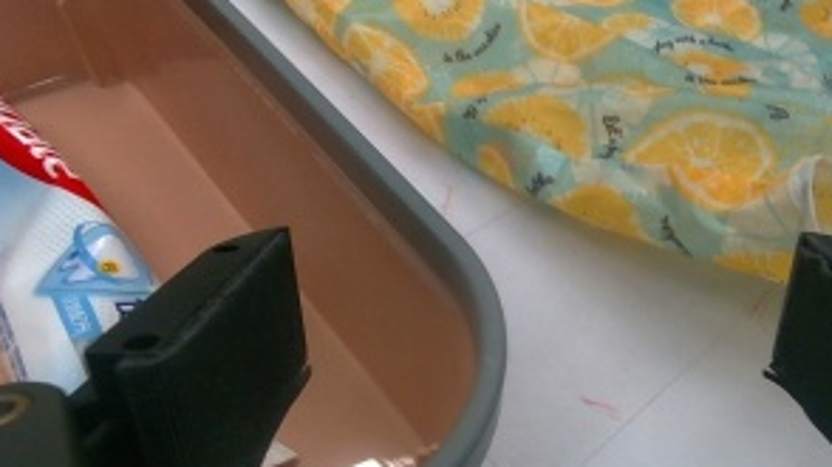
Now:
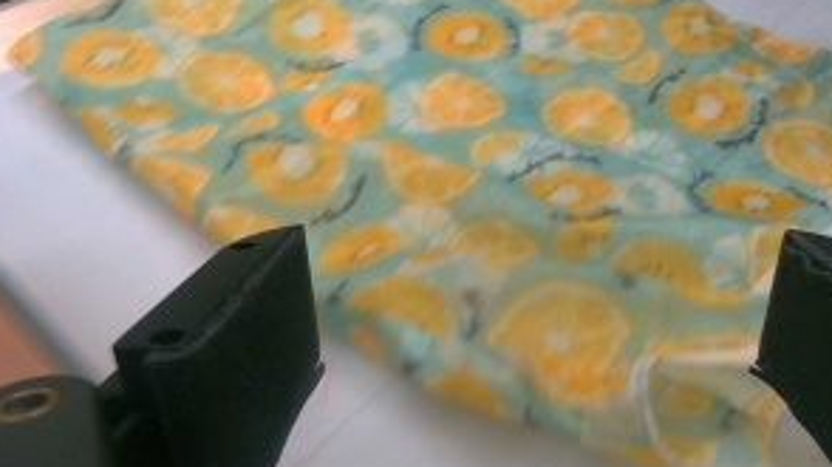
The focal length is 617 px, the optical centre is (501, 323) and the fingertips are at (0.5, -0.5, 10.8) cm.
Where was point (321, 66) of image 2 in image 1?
out of view
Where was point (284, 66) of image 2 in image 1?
out of view
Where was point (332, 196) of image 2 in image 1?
[467, 37]
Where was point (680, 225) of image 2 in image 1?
[820, 98]
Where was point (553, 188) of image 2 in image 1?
[683, 63]
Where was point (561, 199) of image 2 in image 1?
[693, 71]
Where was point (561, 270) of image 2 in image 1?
[708, 102]
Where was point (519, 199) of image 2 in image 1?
[653, 60]
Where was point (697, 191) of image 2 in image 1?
[830, 85]
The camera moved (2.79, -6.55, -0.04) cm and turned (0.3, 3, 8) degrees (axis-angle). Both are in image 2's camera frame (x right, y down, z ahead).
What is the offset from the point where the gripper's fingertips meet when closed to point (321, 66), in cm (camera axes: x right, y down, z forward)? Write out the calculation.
Match in image 1: out of view, so can't triangulate
Estimated depth ≈ 31.9 cm
Right of the camera = (x - centre x) · depth / focal length = (321 - 501) · 31.9 / 617 = -9.3 cm
Down from the camera = (y - centre y) · depth / focal length = (66 - 323) · 31.9 / 617 = -13.3 cm
From the fingertips = (right, down, depth) - fingertips = (-9.3, -13.3, 31.9) - (0.5, -0.5, 10.8) = (-9.8, -12.8, 21.1) cm
Between the fingers? no
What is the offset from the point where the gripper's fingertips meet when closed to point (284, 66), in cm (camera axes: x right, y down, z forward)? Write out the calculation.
Match in image 1: out of view, so can't triangulate
Estimated depth ≈ 31.4 cm
Right of the camera = (x - centre x) · depth / focal length = (284 - 501) · 31.4 / 617 = -11.0 cm
Down from the camera = (y - centre y) · depth / focal length = (66 - 323) · 31.4 / 617 = -13.1 cm
From the fingertips = (right, down, depth) - fingertips = (-11.0, -13.1, 31.4) - (0.5, -0.5, 10.8) = (-11.5, -12.6, 20.6) cm
Between the fingers? no
